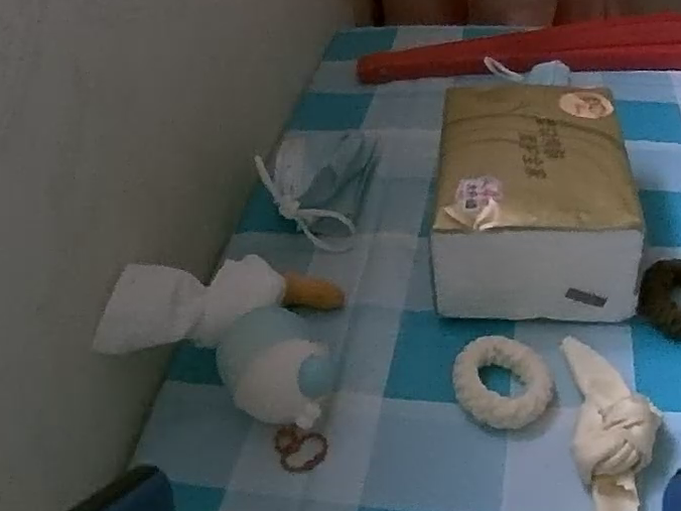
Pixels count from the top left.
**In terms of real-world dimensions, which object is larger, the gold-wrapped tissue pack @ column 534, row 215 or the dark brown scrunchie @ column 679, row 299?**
gold-wrapped tissue pack

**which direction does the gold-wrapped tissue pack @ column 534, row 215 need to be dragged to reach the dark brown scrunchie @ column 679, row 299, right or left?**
right

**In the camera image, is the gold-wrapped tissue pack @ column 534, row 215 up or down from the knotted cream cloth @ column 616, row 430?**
up

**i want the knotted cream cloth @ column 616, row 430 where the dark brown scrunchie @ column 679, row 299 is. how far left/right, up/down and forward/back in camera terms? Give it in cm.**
5.3 to the right, then 4.8 up, then 8.1 forward

